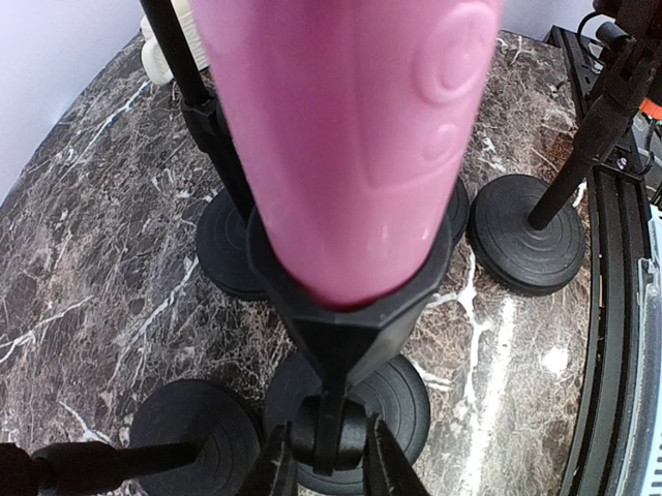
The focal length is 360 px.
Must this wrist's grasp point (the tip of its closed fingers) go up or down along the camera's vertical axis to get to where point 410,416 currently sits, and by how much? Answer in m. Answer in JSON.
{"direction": "down", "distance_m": 0.054}

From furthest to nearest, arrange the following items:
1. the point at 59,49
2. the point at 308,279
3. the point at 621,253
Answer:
the point at 59,49 → the point at 621,253 → the point at 308,279

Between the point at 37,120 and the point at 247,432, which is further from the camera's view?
the point at 37,120

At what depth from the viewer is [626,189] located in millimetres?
273

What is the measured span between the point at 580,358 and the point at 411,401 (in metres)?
0.14

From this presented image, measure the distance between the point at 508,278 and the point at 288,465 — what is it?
8.86 inches

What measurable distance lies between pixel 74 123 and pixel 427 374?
542mm

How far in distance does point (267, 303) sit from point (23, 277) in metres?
0.30

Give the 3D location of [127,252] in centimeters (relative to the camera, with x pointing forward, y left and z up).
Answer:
(30.0, 18.3, -0.3)

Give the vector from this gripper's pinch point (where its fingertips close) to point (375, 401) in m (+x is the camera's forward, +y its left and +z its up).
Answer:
(0.120, -0.032, -0.044)

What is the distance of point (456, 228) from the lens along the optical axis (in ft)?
0.86

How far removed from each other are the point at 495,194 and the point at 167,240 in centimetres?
29.0

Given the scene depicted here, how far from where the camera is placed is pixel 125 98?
1.349 feet

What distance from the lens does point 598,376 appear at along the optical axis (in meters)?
0.21

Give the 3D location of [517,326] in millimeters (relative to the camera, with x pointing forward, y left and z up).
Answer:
(236, -147, -58)

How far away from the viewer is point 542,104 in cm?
33.1

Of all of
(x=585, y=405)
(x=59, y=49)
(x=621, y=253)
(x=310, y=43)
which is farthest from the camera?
(x=59, y=49)

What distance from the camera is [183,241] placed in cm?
29.8

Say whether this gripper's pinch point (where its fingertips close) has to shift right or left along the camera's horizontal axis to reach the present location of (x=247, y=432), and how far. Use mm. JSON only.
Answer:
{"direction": "left", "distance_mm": 53}

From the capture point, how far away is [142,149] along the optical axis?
1.175ft

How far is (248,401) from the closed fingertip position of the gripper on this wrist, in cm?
16.3

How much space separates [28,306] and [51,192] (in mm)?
150

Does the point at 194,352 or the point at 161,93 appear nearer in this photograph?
the point at 194,352

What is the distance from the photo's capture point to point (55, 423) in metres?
0.23

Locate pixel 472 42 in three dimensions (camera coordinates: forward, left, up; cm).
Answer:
(3.7, -1.9, 2.6)

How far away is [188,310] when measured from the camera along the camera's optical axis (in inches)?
10.63

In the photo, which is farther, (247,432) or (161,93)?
(161,93)
